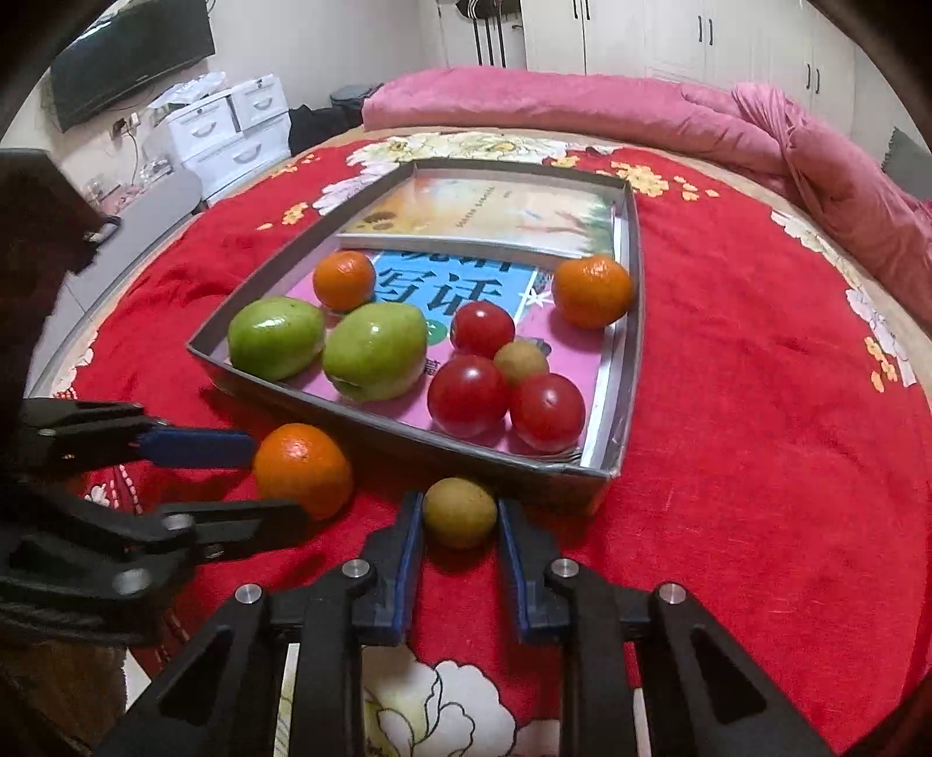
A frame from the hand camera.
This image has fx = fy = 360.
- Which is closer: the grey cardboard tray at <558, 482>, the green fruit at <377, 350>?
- The grey cardboard tray
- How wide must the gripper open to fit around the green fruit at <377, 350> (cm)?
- 4.3 centimeters
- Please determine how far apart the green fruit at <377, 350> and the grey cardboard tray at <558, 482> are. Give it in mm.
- 83 millimeters
